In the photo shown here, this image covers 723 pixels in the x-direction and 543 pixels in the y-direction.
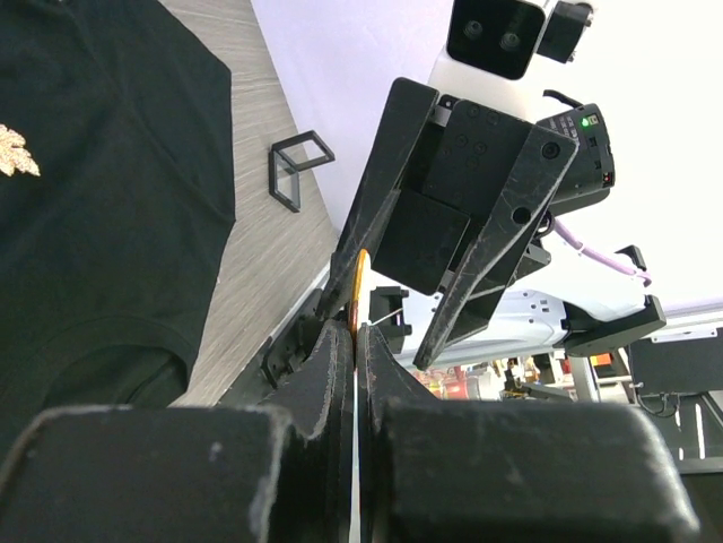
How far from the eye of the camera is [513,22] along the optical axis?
7.68 inches

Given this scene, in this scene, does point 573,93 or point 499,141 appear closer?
point 499,141

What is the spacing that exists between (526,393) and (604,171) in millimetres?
1214

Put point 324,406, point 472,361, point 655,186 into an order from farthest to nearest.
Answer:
point 472,361 > point 655,186 > point 324,406

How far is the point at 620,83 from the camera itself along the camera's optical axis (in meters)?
0.63

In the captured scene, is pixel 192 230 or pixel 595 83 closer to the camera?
pixel 192 230

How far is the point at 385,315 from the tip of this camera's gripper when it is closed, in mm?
372

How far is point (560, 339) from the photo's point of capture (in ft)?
1.73

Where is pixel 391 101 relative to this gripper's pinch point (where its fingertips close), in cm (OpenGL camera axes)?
(1.7, 10.0, -6.1)

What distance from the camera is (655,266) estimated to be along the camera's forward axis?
2.467 feet

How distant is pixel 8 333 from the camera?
26.5 centimetres

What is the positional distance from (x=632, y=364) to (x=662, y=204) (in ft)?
1.26

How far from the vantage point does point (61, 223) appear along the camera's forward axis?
1.018 feet

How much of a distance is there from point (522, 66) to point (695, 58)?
1.880ft

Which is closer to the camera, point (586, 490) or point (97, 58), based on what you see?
point (586, 490)

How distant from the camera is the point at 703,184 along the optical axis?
0.68m

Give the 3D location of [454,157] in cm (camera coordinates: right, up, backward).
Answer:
(4.5, 5.7, -21.8)

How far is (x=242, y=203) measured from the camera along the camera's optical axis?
0.54m

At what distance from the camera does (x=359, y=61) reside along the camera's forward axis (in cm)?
71.2

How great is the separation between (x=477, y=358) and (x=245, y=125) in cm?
60.6

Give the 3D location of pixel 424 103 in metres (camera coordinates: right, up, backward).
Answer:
(0.029, 0.080, -0.207)

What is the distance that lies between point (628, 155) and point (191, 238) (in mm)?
641

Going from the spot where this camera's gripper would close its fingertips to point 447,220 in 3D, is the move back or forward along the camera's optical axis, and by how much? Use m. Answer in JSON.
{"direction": "forward", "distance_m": 0.077}

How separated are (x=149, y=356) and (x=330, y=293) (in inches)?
9.49

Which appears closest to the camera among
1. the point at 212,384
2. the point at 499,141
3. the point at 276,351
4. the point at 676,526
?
the point at 676,526

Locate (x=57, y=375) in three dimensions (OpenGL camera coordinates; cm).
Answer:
(-19.9, -6.6, -28.5)

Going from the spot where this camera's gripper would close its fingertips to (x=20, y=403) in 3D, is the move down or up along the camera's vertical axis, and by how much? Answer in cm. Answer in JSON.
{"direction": "down", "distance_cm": 5.9}
